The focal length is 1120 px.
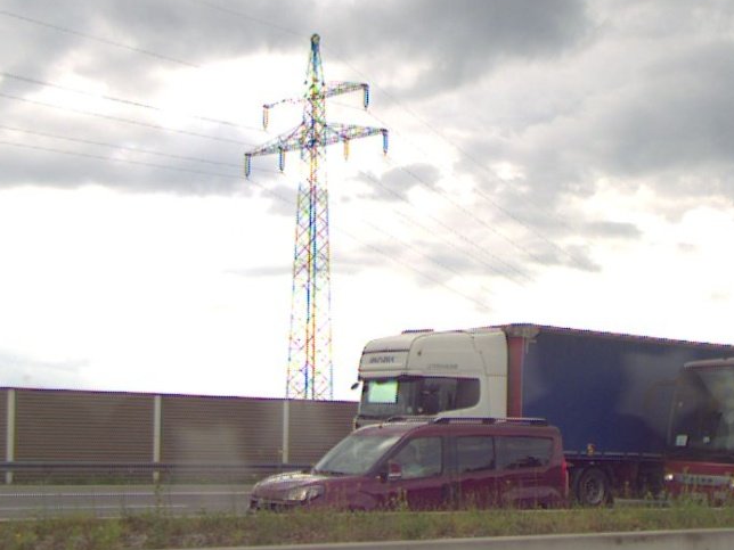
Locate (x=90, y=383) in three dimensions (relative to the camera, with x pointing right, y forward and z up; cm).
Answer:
(-925, 3715, -345)

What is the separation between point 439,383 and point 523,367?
2.52 m

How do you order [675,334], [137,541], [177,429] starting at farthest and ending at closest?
[177,429], [675,334], [137,541]

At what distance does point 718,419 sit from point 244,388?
18.9m

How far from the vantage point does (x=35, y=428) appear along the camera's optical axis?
36.1m

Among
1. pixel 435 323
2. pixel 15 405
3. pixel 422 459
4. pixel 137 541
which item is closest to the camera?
pixel 137 541

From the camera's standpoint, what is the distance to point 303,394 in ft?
136

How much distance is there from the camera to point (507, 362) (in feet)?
80.5

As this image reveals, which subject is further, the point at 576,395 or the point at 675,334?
the point at 675,334

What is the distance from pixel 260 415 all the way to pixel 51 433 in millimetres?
7682

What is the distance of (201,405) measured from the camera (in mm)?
39191

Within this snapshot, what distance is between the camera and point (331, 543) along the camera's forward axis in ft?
21.2

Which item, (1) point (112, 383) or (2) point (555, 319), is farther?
(1) point (112, 383)

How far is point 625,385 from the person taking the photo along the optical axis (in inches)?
1035

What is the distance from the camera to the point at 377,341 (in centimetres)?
2507

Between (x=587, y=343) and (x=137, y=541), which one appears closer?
(x=137, y=541)

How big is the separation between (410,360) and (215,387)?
17.0 m

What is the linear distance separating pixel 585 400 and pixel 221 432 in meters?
17.5

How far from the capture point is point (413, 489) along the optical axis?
14.6 meters

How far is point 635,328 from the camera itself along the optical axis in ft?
87.1

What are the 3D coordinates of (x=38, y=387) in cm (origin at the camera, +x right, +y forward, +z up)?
(-1076, 3623, -354)

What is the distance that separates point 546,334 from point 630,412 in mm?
3124

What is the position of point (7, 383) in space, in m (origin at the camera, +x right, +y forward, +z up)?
(-11.62, 35.79, -3.33)
